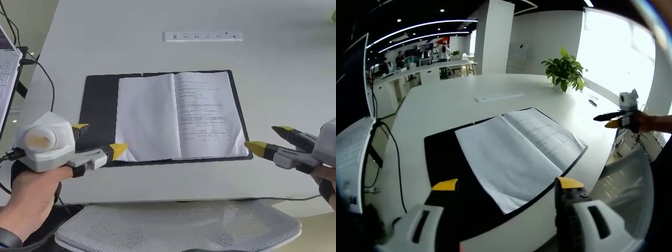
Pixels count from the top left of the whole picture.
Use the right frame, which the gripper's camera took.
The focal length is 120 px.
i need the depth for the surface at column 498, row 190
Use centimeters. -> 21.7 centimeters
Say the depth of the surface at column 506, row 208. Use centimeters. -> 18.4 centimeters
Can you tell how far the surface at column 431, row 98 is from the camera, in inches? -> 21.9 inches
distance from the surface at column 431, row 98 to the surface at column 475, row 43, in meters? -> 2.836 meters
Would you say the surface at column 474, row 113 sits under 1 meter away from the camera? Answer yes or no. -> yes
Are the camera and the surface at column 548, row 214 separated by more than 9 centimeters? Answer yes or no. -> yes
